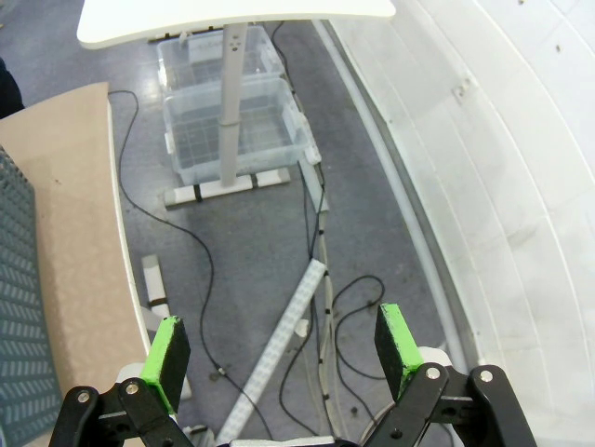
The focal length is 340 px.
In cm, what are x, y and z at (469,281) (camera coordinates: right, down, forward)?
(67.1, 18.5, 119.4)

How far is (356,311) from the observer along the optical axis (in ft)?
4.108

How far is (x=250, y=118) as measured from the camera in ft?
4.685

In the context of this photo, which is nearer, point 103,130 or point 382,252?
point 103,130

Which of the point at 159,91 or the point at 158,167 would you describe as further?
the point at 159,91

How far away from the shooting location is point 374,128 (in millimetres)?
1522

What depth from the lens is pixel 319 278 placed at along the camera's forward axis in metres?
1.240

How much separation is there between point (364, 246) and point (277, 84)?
0.780m

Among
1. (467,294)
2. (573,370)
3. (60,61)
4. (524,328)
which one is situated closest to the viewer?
(573,370)

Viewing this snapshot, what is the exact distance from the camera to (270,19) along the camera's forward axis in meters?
0.489

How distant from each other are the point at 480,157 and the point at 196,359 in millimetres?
1194

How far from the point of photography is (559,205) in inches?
29.29

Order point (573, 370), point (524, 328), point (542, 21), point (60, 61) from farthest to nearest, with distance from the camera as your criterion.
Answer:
point (60, 61) > point (524, 328) > point (573, 370) > point (542, 21)

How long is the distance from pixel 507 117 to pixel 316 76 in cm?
103.2

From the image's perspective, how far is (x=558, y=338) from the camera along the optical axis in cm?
80.0

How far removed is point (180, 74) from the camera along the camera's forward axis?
1.453 m

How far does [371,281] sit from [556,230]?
2.380 ft

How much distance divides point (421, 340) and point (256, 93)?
1.260 metres

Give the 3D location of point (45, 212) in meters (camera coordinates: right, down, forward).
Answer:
(-0.286, -0.024, 0.309)

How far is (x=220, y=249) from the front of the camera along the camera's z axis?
48.61 inches

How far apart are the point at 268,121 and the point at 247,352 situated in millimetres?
961

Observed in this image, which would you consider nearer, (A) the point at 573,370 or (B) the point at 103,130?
(B) the point at 103,130

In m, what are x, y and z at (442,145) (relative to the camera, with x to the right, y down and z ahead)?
(0.551, -0.334, 1.173)
